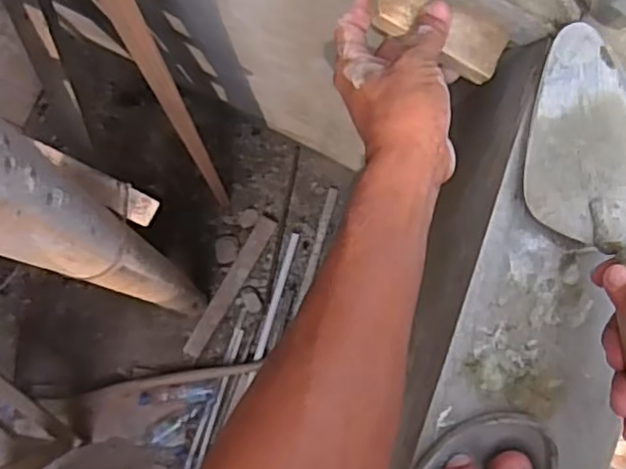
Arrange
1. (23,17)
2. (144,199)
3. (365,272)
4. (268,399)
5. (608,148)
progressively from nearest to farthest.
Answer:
(268,399) → (365,272) → (608,148) → (144,199) → (23,17)

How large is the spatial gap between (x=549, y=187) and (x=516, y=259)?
0.051 meters

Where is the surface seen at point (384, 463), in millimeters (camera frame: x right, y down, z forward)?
(36, 110, 320)

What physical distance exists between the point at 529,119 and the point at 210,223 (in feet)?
5.328

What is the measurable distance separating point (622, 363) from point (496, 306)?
0.293ft

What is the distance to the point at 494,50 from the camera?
42.4 cm

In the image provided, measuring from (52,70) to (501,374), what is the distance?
1.050m

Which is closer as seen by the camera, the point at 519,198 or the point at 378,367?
the point at 378,367

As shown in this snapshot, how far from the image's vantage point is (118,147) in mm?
1895

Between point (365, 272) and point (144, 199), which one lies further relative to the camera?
point (144, 199)

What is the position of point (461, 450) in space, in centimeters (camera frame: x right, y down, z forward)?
(9.4, 13.4, 40.6)

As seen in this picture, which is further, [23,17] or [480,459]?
[23,17]

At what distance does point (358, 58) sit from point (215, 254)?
5.268 feet

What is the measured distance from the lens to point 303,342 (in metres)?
0.322

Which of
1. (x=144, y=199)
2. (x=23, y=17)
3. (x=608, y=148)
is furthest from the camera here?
(x=23, y=17)

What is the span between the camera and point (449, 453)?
15.97 inches

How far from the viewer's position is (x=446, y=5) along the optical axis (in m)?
0.409

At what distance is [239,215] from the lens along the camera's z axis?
6.529 ft

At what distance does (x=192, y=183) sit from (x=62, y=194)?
1434 millimetres

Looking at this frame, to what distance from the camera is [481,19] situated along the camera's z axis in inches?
16.61

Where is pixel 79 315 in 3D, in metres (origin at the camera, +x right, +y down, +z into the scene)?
(-0.636, 0.224, 1.980)

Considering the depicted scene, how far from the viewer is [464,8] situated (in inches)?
16.54

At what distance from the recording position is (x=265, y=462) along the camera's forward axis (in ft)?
0.954
